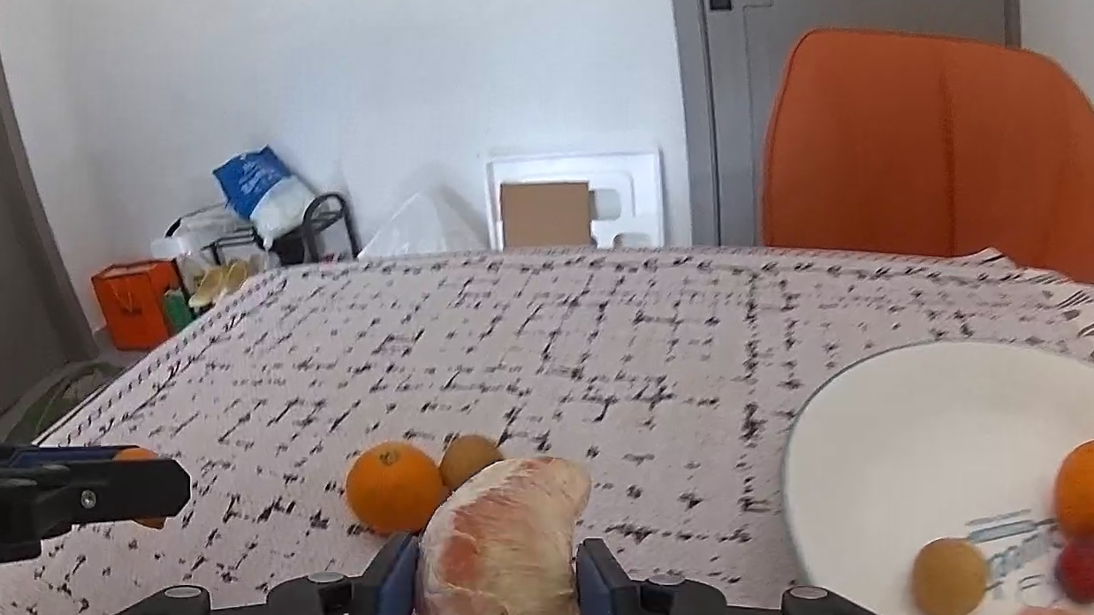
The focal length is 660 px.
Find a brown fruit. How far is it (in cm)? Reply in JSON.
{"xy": [465, 447], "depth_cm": 27.1}
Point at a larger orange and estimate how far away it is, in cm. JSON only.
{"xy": [396, 491], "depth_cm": 25.1}
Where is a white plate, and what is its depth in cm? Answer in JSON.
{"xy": [941, 439], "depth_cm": 23.0}
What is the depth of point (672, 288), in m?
0.417
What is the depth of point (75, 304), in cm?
237.6
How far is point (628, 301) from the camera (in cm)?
40.3
